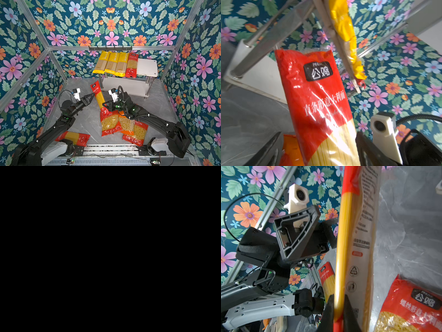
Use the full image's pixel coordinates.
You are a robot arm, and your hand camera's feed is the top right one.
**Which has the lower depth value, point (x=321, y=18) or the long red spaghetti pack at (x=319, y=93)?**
the long red spaghetti pack at (x=319, y=93)

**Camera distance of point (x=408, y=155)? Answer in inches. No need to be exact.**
9 in

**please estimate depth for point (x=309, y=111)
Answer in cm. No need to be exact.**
13 cm

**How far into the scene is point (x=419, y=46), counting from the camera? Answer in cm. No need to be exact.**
77 cm

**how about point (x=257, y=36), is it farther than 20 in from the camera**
nope

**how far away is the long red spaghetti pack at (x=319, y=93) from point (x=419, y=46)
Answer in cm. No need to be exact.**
96 cm

